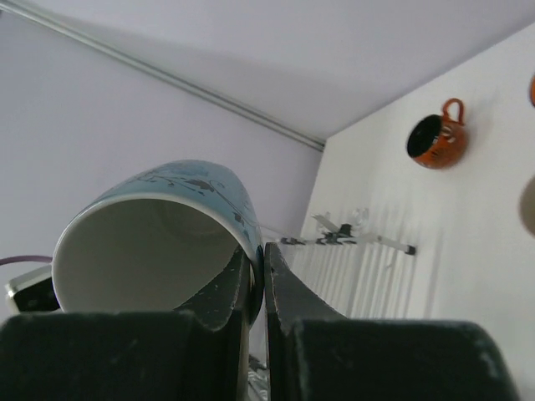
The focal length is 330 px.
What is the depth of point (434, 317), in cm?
44.5
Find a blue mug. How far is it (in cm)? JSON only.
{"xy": [165, 230], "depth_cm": 18.6}
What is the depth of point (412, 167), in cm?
59.9
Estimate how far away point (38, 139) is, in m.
0.80
